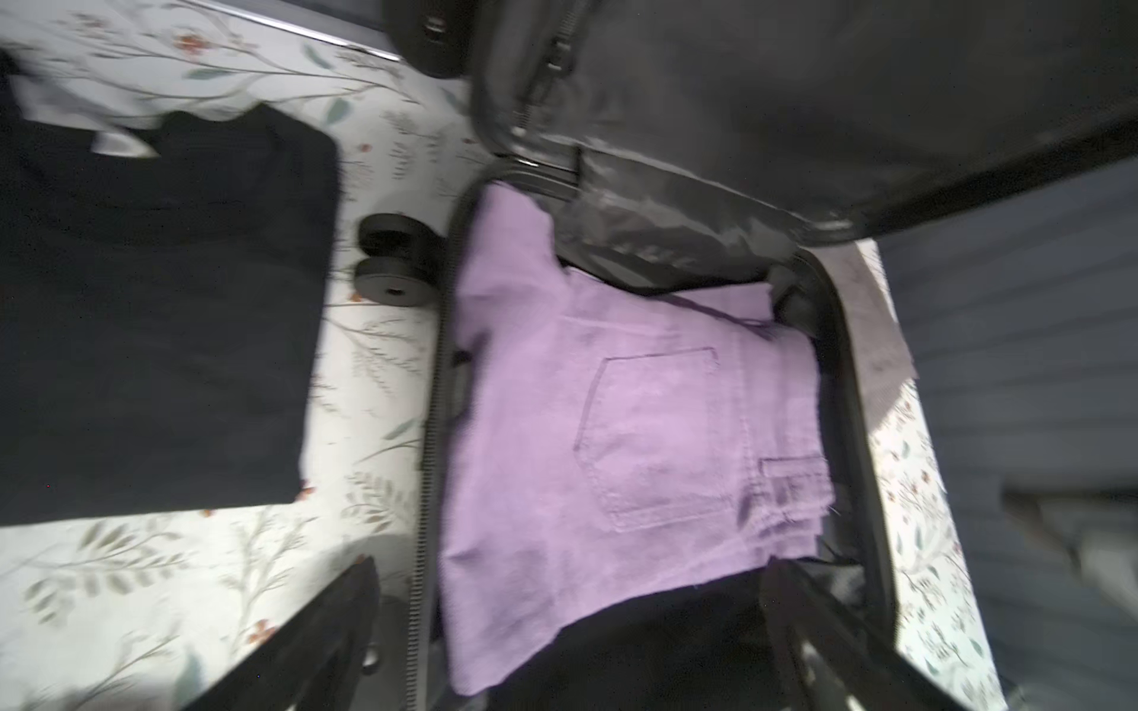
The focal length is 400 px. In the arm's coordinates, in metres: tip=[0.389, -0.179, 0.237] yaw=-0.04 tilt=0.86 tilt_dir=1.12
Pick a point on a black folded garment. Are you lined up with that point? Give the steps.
Black folded garment: pixel (154, 320)
Spot straight below the gripper: (460, 535)
Offset right in the image ≈ -0.165 m
Offset up in the image ≈ 0.107 m
Image right, in the arm's axes = (cos(yaw), sin(yaw)) = (cos(-0.04), sin(-0.04)) = (0.999, -0.040)
Image up, in the arm's axes = (-sin(yaw), cos(yaw)) = (0.040, 0.999)
Move = offset right · image right + offset up · image up = -0.165 · (0.999, -0.040) + 0.107 · (0.040, 0.999) = (-0.161, 0.113) m
Target = tip + move = (0.389, -0.179) + (-0.161, 0.113) = (0.228, -0.066) m
Length of the move = √((-0.161)² + 0.113²) = 0.197 m
Lined up (within 0.02 m)? 0.197 ≥ 0.02, so no
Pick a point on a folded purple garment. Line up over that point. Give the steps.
Folded purple garment: pixel (615, 431)
Spot straight below the gripper: (460, 535)
Offset right in the image ≈ 0.121 m
Offset up in the image ≈ 0.060 m
Image right, in the arm's axes = (cos(yaw), sin(yaw)) = (cos(-0.04), sin(-0.04)) = (0.999, -0.040)
Image up, in the arm's axes = (-sin(yaw), cos(yaw)) = (0.040, 0.999)
Move = offset right · image right + offset up · image up = 0.121 · (0.999, -0.040) + 0.060 · (0.040, 0.999) = (0.123, 0.055) m
Target = tip + move = (0.389, -0.179) + (0.123, 0.055) = (0.512, -0.124) m
Length of the move = √(0.123² + 0.055²) = 0.135 m
Lined up to begin with (within 0.02 m)? 0.135 ≥ 0.02, so no
